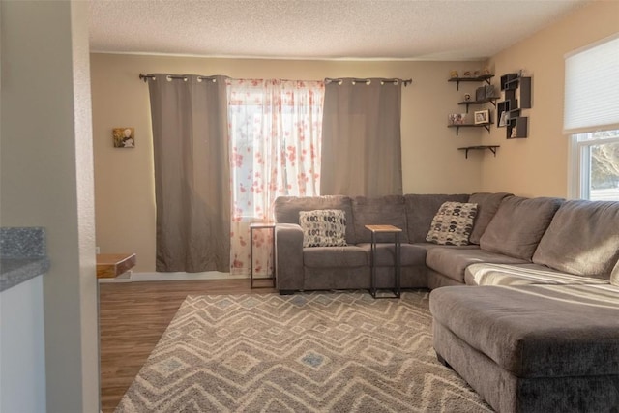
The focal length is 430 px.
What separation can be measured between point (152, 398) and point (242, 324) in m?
1.16

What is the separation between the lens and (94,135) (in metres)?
4.67

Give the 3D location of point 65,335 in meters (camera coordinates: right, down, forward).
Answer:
(-0.71, 0.38, 1.25)

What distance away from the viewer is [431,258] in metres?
4.04

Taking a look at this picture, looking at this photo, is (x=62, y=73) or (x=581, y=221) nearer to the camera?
(x=62, y=73)

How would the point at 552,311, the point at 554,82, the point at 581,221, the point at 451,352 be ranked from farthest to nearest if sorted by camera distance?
the point at 554,82, the point at 581,221, the point at 451,352, the point at 552,311

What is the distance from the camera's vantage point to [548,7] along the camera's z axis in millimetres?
3400

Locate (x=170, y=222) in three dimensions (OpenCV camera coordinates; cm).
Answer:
(-154, 18, 474)

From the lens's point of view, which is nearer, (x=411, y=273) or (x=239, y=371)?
(x=239, y=371)

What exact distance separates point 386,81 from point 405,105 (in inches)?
14.7

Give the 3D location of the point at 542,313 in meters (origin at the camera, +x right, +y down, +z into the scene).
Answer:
(1.09, 0.50, 1.99)

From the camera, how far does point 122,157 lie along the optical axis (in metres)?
4.77

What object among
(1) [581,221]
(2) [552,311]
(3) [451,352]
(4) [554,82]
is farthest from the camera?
(4) [554,82]

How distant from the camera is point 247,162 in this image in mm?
4863

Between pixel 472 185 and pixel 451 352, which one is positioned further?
pixel 472 185

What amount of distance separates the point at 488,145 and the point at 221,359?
3.82m

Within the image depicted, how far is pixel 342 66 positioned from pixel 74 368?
441cm

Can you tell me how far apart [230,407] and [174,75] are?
12.2ft

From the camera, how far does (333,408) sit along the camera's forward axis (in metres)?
2.09

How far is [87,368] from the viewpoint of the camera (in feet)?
4.29

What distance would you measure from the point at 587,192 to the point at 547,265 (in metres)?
0.81

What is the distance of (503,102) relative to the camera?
450 cm

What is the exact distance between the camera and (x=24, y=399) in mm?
1164
